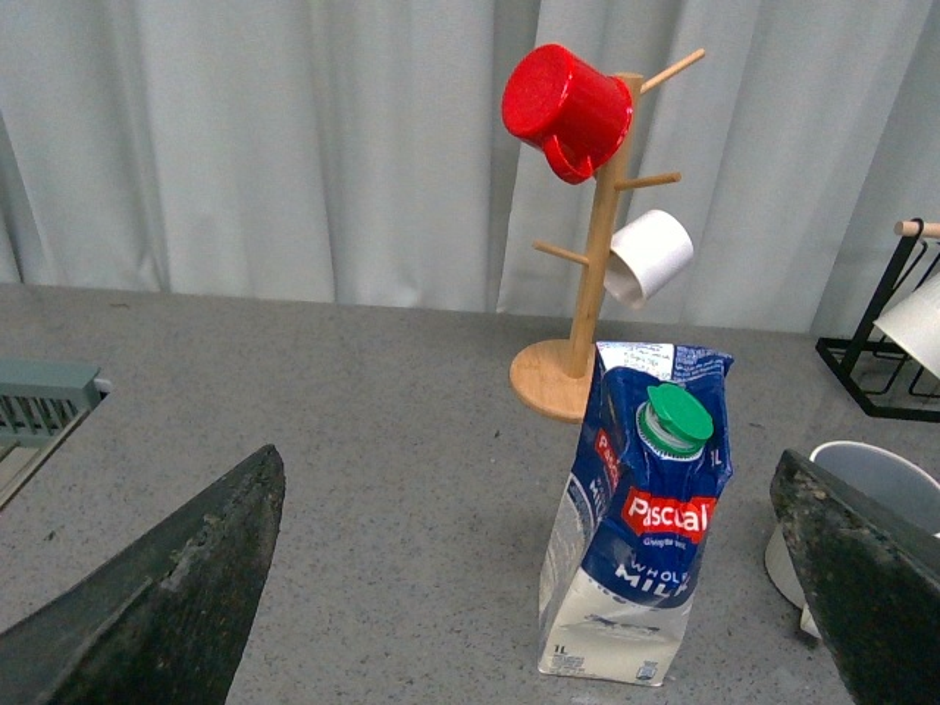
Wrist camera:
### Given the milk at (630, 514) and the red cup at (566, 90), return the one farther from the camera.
It's the red cup.

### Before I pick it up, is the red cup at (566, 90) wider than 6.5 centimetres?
yes

